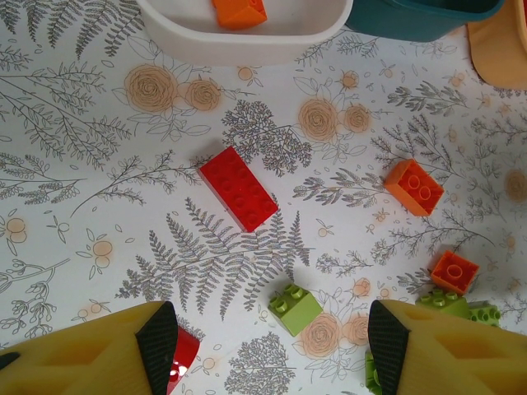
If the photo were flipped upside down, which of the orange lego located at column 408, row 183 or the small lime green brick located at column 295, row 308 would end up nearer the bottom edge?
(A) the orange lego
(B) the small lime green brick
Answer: (A)
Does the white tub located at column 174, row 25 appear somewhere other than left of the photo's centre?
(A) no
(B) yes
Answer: (A)
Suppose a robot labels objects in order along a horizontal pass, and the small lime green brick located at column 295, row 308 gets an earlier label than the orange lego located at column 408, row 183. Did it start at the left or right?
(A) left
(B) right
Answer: (A)
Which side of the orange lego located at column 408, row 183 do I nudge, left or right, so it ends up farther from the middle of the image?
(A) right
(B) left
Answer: (B)
